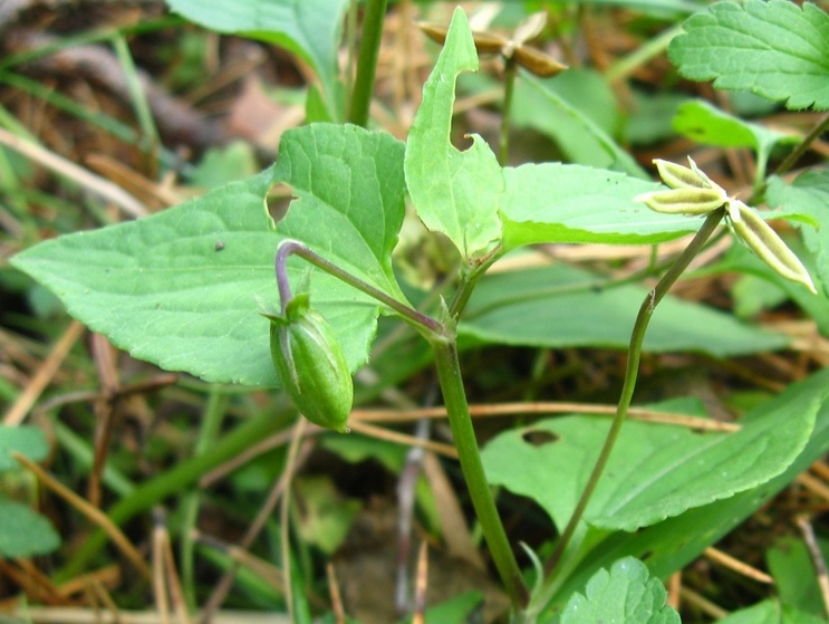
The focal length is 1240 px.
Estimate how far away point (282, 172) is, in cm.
12.1
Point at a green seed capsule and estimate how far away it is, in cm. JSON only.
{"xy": [311, 365], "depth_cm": 10.4}
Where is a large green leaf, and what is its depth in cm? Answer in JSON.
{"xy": [232, 256], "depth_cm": 12.0}
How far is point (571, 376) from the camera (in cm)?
18.9
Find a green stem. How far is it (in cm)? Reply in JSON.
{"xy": [632, 375], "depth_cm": 11.3}
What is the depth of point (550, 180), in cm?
11.7
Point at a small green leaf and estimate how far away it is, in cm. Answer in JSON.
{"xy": [646, 463], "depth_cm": 13.5}
